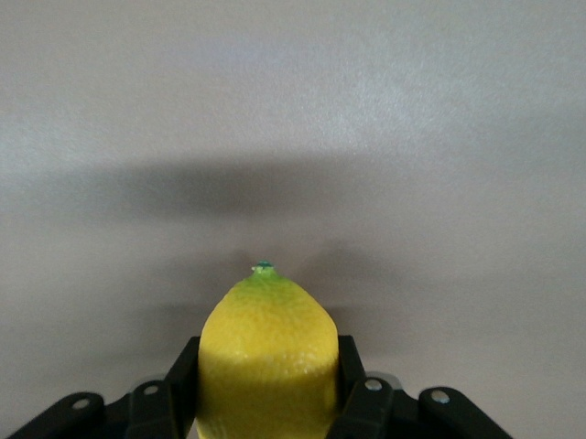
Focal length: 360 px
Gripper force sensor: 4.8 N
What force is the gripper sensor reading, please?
It reads 4.8 N.

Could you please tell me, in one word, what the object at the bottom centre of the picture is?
Lemon

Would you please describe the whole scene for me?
A yellow lemon with a greenish tip sits between the two black fingers of a gripper. Behind it is a plain, slightly shiny grey surface with soft, blurry shadows across it.

Determine whether point 113,23 is located at a distance greater than 90 mm from the camera.
Yes.

Tell me the distance between the camera and point 92,161. [millimeters] Digits only.
178

the depth at point 383,147 (millimeters)? Digits only.
172

Taking the lemon at 266,352 as the closer one, how much farther is point 188,57 (millimeters)? Digits only.
45

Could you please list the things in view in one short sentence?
There is a lemon and a pair of black gripper fingers against a plain grey surface.

